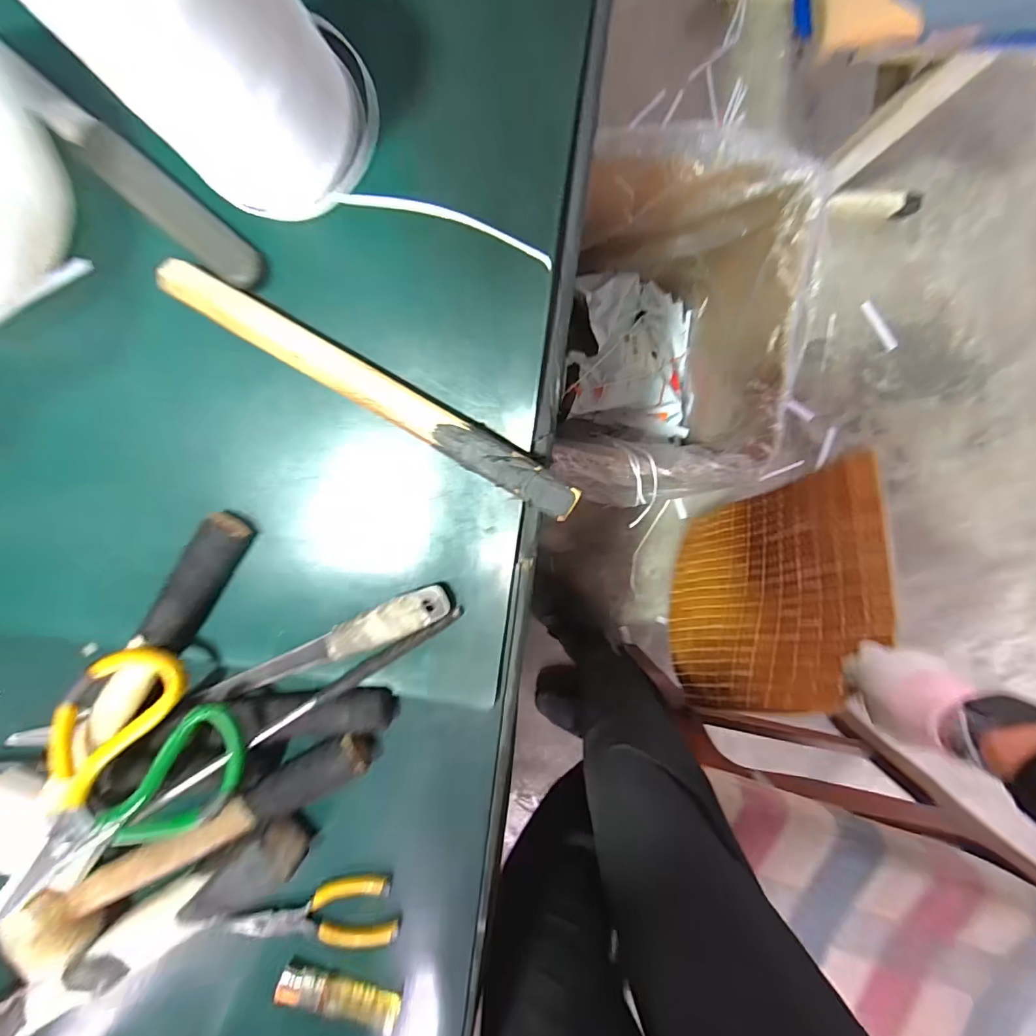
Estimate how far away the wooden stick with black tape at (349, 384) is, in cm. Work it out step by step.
Edges: (161, 267), (574, 505)
True span across the view ≈ 26.7 cm
Span in pixels = sqrt((574 - 161)^2 + (505 - 267)^2) = 477 px
Focal length ≈ 480 px
Depth = focal length * true span / span in pixels = 480 * 26.7 / 477 = 26.9 cm
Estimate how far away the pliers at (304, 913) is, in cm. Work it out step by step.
Edges: (226, 922), (387, 895)
True span across the view ≈ 11.2 cm
Span in pixels = sqrt((387 - 226)^2 + (922 - 895)^2) = 163 px
Depth = focal length * true span / span in pixels = 480 * 11.2 / 163 = 33.0 cm
